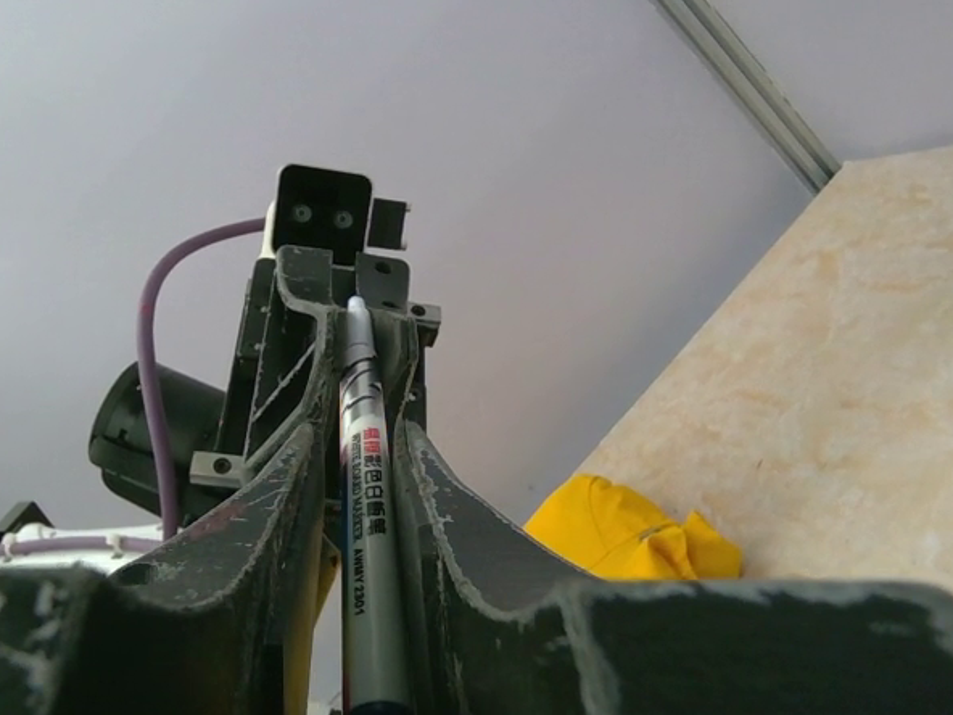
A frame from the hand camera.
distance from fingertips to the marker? 50 millimeters
